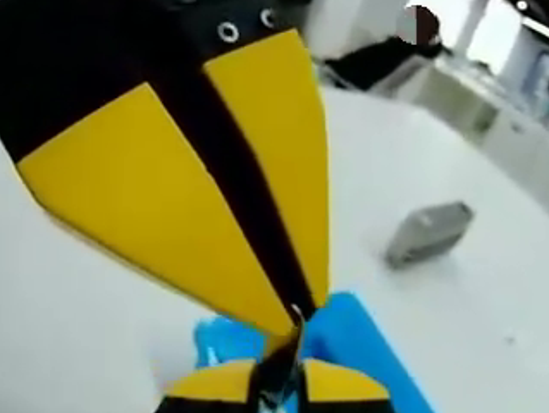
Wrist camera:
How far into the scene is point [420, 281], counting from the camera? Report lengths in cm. Approximately 39.0cm.
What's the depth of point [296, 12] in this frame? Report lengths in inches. The depth is 83.9in.
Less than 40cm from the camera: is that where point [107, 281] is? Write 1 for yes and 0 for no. 1
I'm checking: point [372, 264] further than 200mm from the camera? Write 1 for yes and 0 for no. 1
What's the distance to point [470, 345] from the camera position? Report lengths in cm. It's about 32.8cm away.
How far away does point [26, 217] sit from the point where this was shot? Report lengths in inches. 10.9in or so.
